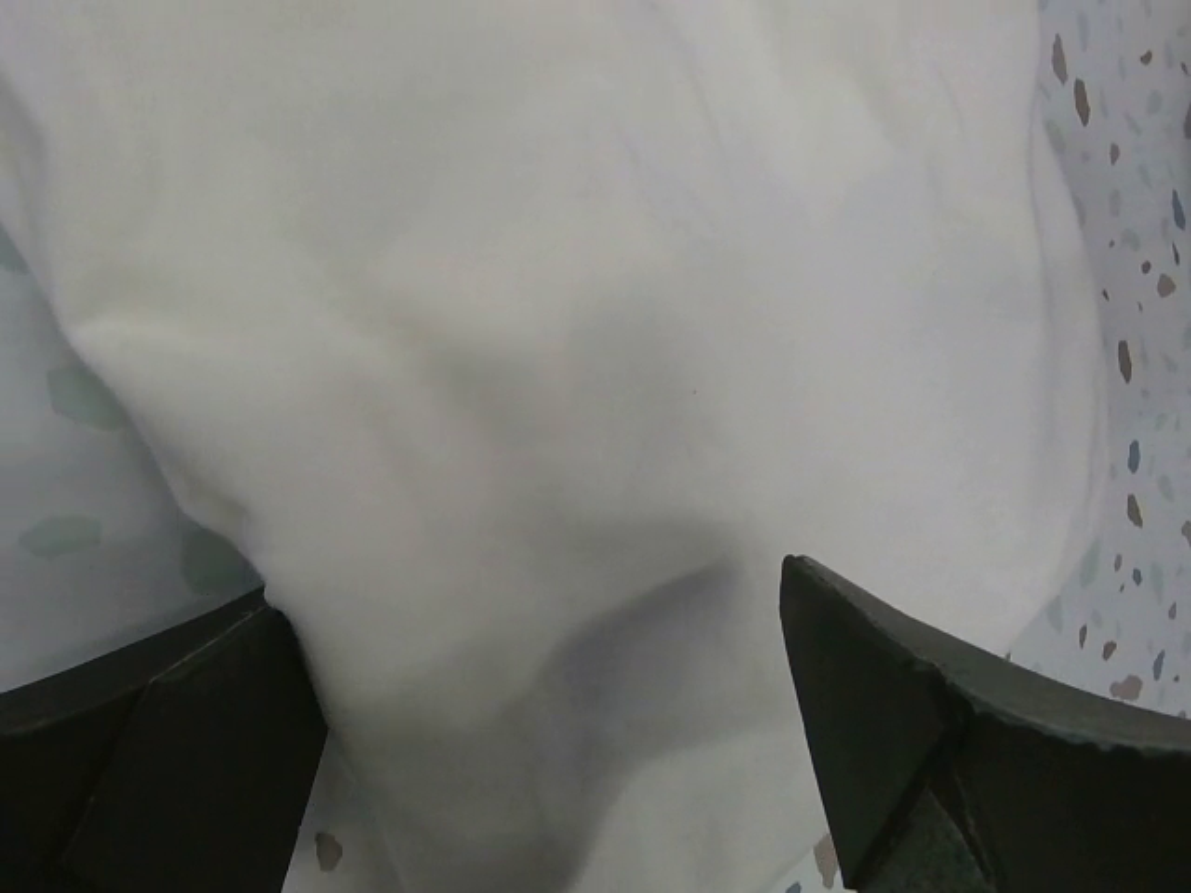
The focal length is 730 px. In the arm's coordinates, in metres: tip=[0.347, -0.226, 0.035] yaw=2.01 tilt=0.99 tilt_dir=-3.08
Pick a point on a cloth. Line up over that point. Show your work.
Cloth: pixel (527, 317)
Going straight down, the gripper lands at: (567, 572)
Error right in the picture ~ -0.009 m
Error up in the picture ~ 0.051 m
Picture right, in the arm's axes = (cos(yaw), sin(yaw)) = (cos(2.01), sin(2.01)) = (-0.425, 0.905)
Picture up, in the arm's axes = (-sin(yaw), cos(yaw)) = (-0.905, -0.425)
Move = error right * picture right + error up * picture up = -0.009 * (-0.425, 0.905) + 0.051 * (-0.905, -0.425) = (-0.042, -0.030) m
Target = tip + move = (0.347, -0.226) + (-0.042, -0.030) = (0.305, -0.256) m
Length of the move = sqrt((-0.042)**2 + (-0.030)**2) = 0.052 m
Lined up before moving (within 0.02 m)? 0.052 >= 0.02, so no
